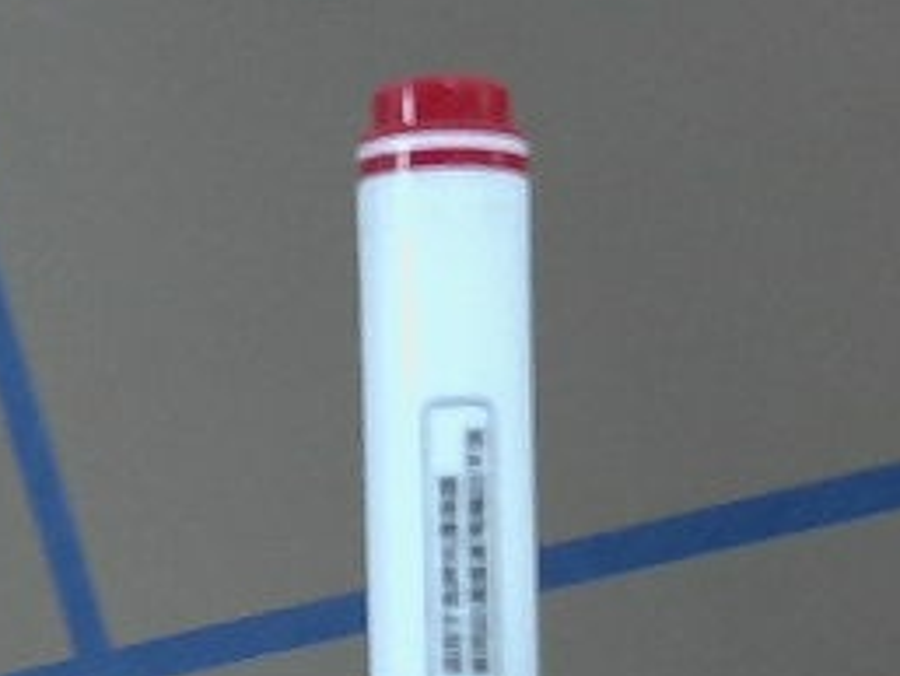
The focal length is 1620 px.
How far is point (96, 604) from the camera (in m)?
0.393
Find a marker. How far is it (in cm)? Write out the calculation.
Location: (442, 148)
Opposite edges: (372, 657), (533, 653)
Size in the image = √((533 − 372)² + (657 − 653)²) = 161 px
Real size ≈ 1.3 cm
Distance from the camera = focal length × real size / size in the image = 1620 × 1.3 / 161 = 13.1 cm
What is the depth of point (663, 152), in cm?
35.2
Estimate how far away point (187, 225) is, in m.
0.380
